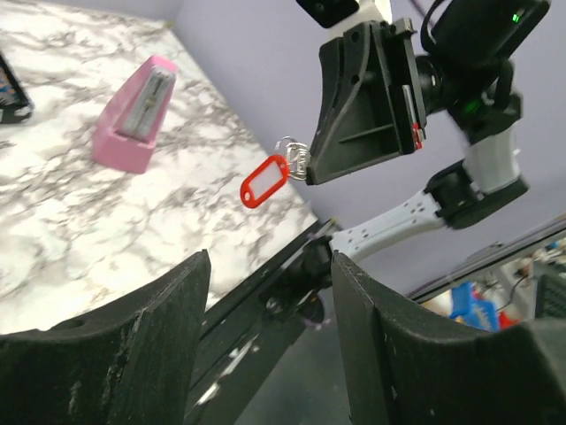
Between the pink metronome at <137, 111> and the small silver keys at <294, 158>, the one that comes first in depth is the small silver keys.
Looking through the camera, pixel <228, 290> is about 24.9 in away.
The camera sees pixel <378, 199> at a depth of 36.0 in.
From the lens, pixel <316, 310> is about 29.6 in away.
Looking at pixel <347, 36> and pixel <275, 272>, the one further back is pixel <275, 272>.
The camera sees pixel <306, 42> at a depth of 33.7 in.
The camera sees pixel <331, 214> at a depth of 39.1 in.
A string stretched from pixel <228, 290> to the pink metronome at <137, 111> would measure 13.5 in.
